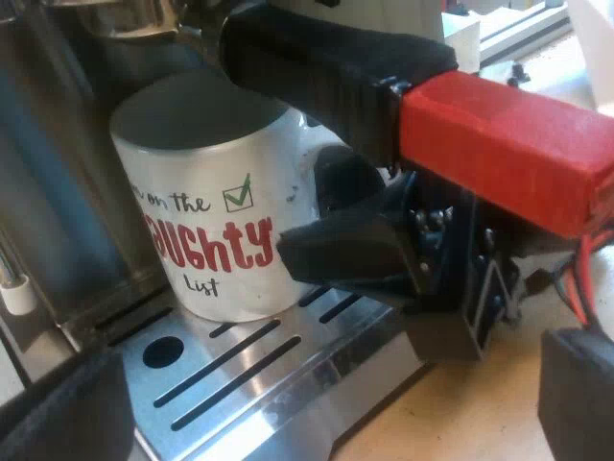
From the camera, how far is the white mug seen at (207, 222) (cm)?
23.3
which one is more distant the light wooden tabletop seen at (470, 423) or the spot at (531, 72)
spot at (531, 72)
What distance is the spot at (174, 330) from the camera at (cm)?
27.4
